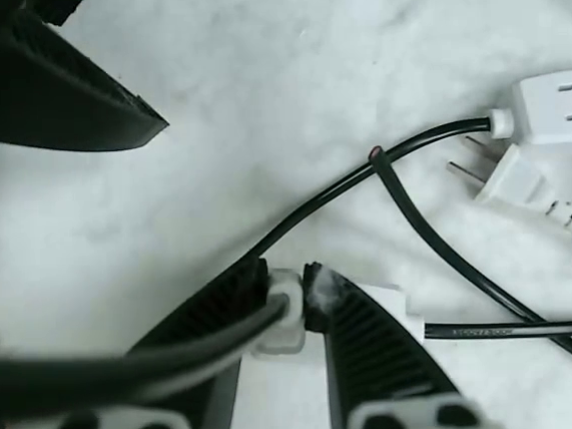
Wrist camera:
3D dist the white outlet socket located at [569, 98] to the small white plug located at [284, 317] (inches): 5
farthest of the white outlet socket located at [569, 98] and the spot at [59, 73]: white outlet socket located at [569, 98]
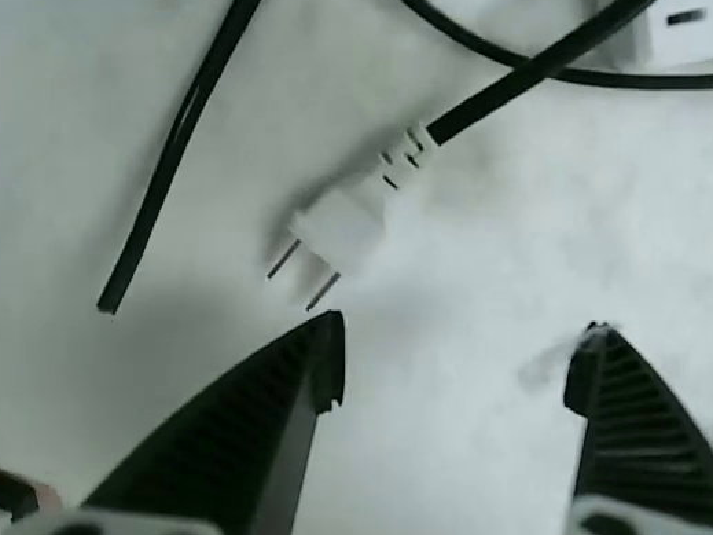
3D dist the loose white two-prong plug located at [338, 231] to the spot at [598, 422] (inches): 3
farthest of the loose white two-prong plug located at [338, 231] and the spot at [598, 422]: loose white two-prong plug located at [338, 231]
